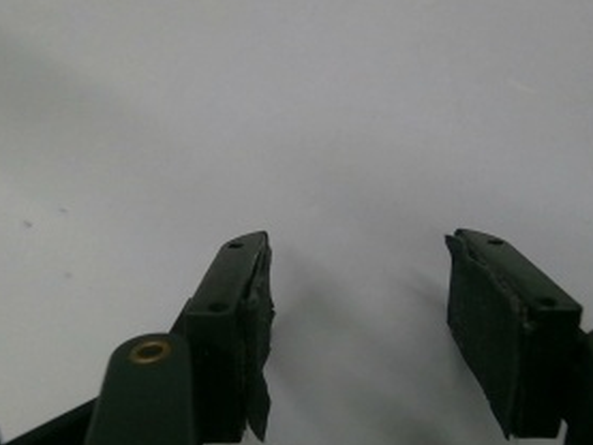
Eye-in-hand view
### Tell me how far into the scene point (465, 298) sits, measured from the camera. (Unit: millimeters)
83 millimeters.

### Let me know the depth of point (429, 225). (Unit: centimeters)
12.1 centimeters.

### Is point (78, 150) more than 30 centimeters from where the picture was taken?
No.

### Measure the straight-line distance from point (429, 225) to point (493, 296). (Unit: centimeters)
4.9 centimeters.

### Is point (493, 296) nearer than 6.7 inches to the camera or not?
Yes.

